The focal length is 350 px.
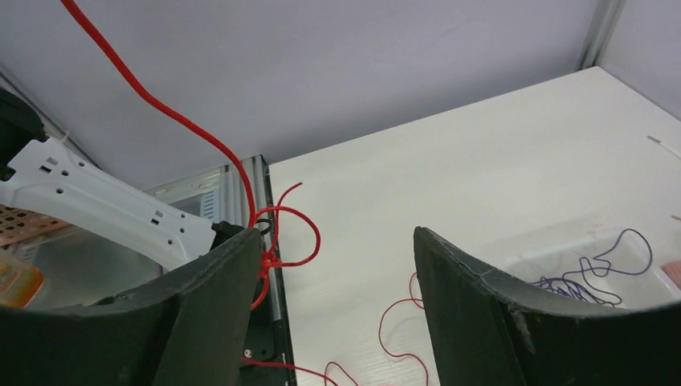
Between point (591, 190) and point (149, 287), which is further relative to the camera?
point (591, 190)

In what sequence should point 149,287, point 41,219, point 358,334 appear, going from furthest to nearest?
point 41,219
point 358,334
point 149,287

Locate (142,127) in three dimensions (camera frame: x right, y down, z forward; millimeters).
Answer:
(-357, -122, 628)

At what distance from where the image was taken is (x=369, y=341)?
450 mm

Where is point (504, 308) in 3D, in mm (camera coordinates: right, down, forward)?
(33, 22, 68)

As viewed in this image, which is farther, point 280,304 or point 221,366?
point 280,304

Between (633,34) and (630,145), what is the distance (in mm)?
229

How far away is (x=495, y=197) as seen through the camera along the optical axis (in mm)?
551

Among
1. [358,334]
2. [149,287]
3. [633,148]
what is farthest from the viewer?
[633,148]

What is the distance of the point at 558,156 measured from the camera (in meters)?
0.578

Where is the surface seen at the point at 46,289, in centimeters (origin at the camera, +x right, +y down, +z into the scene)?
(-51.6, 16.8, 60.9)

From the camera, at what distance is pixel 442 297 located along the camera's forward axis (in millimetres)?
107

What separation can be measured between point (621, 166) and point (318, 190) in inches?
19.36

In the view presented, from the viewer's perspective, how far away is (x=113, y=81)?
1.831 feet

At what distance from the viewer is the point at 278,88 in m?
0.635

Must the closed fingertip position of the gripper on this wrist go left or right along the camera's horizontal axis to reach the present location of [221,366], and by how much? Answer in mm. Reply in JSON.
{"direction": "left", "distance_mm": 32}

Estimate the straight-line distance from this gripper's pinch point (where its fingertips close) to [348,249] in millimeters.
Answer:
400

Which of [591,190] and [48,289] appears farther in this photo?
[48,289]

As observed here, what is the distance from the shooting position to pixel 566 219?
50.4cm

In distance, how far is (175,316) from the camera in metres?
0.072

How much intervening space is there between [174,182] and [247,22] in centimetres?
36.7

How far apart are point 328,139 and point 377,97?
0.134m

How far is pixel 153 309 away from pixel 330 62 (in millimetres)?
612

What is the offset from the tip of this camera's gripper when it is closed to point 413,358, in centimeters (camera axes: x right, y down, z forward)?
(9.5, 18.6, 27.7)

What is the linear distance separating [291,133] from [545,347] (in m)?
0.686

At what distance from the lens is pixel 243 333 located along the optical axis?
12.2 cm

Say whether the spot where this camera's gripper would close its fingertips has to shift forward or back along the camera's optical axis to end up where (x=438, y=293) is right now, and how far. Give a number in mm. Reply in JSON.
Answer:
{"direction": "back", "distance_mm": 38}
